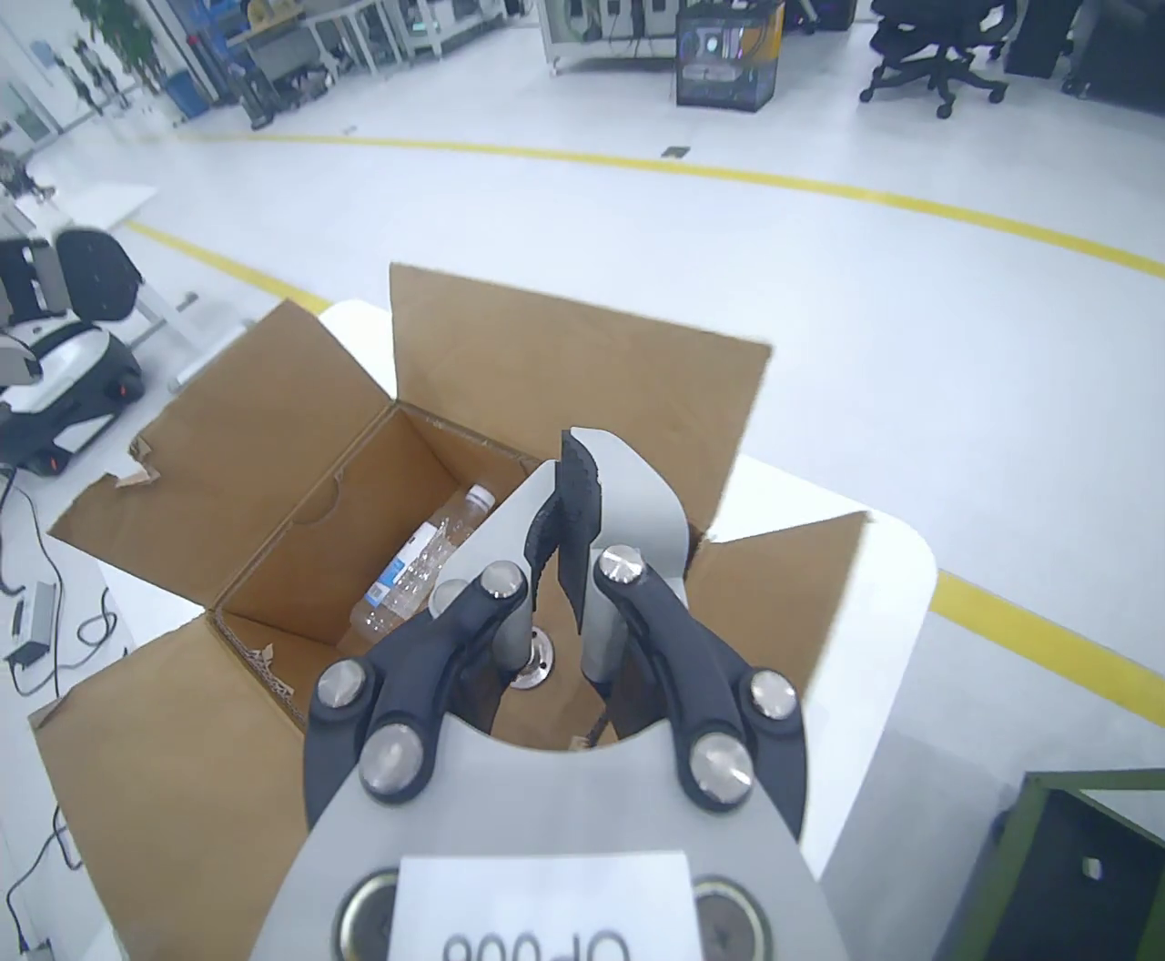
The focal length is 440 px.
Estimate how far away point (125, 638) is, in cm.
123.9
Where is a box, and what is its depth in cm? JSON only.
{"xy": [288, 479], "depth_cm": 36.2}
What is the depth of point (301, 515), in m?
0.377
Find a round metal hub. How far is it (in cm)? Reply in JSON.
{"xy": [543, 642], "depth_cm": 41.0}
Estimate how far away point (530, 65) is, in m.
3.133
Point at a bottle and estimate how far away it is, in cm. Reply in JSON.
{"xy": [406, 581], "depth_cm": 41.6}
